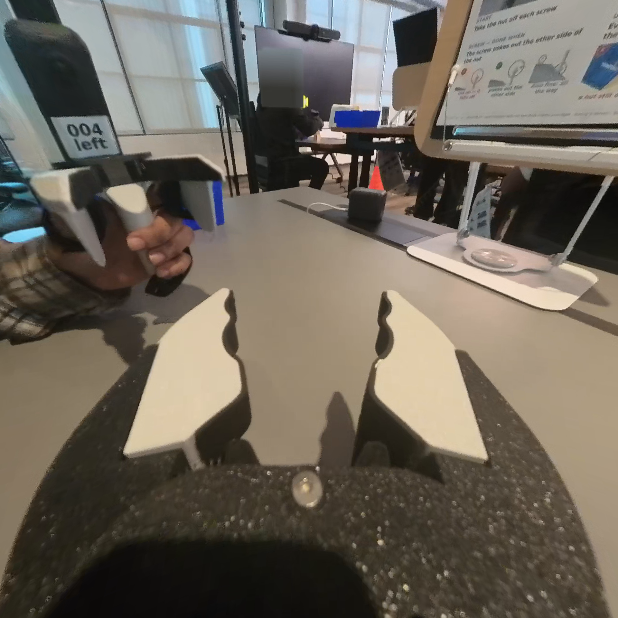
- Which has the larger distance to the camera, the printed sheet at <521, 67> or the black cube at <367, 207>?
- That's the black cube.
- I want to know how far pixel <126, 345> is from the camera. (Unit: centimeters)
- 26.8 cm from the camera.
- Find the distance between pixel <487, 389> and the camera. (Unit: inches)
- Somewhere near 2.9 in.
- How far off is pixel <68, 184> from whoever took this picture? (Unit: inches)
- I'd say 5.3 in.
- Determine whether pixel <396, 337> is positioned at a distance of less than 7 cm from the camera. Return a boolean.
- False
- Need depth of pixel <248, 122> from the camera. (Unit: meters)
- The depth is 1.199 m.
